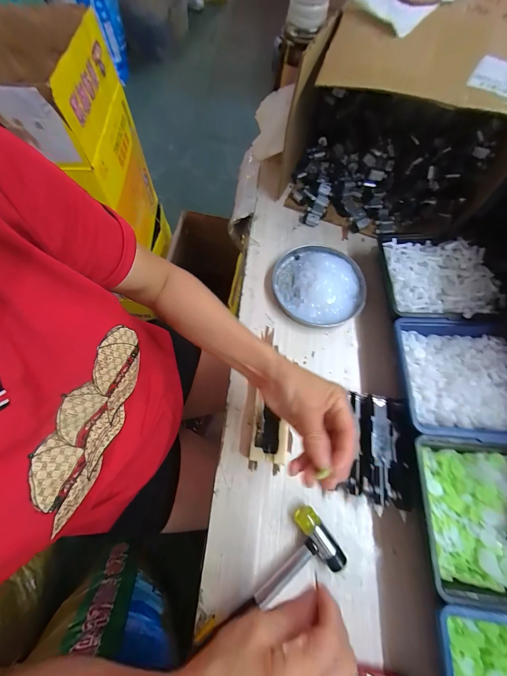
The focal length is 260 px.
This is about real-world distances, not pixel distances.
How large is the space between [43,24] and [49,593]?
1439 mm

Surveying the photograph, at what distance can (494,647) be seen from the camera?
0.282 meters

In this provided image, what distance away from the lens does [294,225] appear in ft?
1.572

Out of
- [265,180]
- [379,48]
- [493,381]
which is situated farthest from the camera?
[265,180]

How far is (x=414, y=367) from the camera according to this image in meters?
0.359

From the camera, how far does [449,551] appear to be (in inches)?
11.76

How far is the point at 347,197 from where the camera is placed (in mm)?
477

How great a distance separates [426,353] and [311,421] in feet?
0.740

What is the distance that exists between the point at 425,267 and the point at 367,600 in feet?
1.371

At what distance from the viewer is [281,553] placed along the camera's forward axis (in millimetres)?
318

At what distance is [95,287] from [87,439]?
0.456 ft

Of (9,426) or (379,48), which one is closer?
(9,426)

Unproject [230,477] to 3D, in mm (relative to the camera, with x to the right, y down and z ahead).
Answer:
(-30, 174, 345)

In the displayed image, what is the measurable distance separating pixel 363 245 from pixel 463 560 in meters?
0.434

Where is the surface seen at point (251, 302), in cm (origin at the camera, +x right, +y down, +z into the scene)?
(-0.4, -6.1, 42.7)

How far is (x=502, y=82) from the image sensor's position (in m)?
0.285

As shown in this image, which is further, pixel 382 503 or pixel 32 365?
pixel 382 503

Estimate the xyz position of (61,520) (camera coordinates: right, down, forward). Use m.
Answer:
(-0.162, 0.151, 0.223)

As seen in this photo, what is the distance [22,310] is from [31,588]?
2.933 feet

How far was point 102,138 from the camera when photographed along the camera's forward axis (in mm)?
442

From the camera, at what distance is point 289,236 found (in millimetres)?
476

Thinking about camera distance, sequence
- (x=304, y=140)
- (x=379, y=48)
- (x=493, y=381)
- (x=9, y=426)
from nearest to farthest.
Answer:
1. (x=9, y=426)
2. (x=379, y=48)
3. (x=493, y=381)
4. (x=304, y=140)

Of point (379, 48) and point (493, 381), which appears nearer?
point (379, 48)
